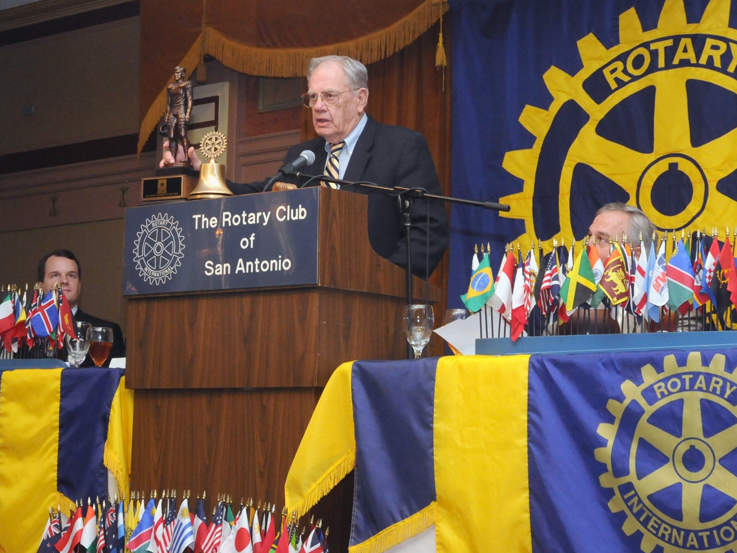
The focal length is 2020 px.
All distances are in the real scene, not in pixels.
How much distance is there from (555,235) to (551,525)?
5.57 meters

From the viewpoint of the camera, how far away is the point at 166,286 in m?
5.21

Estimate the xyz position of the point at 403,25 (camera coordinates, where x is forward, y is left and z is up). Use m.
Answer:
(10.36, -0.18, 1.29)

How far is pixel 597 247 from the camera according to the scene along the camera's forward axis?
182 inches

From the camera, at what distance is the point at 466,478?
4326mm

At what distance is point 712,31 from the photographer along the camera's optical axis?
8963mm

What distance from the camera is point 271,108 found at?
12.4 metres

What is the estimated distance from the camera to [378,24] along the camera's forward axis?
10.6m

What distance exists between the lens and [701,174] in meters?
8.96

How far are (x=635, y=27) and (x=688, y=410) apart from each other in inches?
223

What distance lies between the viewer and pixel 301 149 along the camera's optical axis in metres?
6.55

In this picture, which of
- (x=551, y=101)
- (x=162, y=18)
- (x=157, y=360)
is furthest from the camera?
(x=162, y=18)

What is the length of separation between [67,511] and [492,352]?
1528mm

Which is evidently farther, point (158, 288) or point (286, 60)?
point (286, 60)

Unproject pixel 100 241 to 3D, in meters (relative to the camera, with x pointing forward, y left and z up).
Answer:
(14.12, 1.88, 0.25)

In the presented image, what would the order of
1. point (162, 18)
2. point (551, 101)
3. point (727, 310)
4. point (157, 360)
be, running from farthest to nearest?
point (162, 18) → point (551, 101) → point (157, 360) → point (727, 310)

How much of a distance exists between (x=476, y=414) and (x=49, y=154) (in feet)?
35.9

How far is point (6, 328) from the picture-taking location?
6250 millimetres

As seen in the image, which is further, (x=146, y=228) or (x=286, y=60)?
(x=286, y=60)

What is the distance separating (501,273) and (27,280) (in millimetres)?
10432

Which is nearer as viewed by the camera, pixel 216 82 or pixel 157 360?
pixel 157 360

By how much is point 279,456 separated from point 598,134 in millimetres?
4992

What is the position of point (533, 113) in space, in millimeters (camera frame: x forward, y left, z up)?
(9815, -805, 793)
